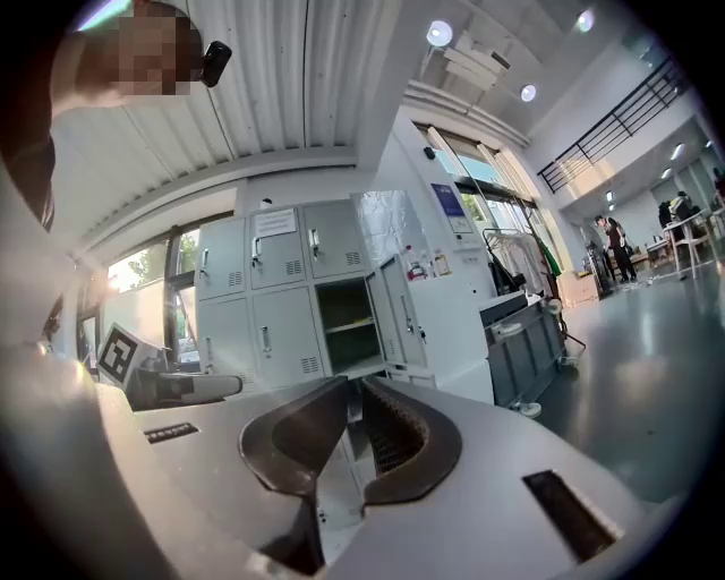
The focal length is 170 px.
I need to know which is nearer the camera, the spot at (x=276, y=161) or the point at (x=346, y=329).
the point at (x=346, y=329)
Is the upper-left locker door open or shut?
Shut
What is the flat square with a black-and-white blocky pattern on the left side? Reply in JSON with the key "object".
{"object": "fiducial marker tag"}
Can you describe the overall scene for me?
A gripper with dark jaws points toward a bank of grey metal lockers in a bright, high-ceilinged indoor space. To the right, a shiny floor stretches past a grey cart and clothes rack toward people near tables, with a railed upper level above. A person with a blurred face leans in at the upper left.
